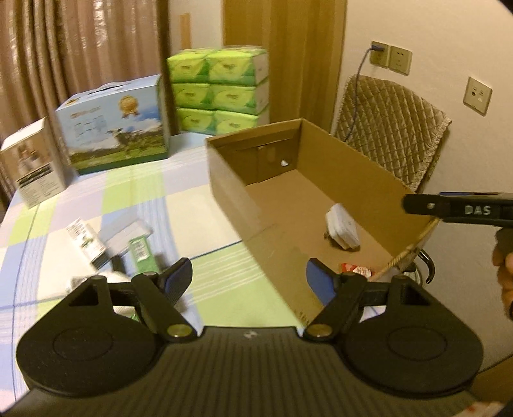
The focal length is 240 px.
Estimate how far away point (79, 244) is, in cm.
34.2
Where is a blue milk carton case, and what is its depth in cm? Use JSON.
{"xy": [115, 124], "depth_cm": 48.8}
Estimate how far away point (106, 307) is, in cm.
6.4
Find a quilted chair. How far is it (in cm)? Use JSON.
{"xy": [391, 128], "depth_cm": 66.2}
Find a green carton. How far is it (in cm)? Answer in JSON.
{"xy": [143, 253], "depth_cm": 30.5}
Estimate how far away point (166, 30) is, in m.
1.061
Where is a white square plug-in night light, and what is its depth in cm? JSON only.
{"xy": [342, 225], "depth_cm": 34.5}
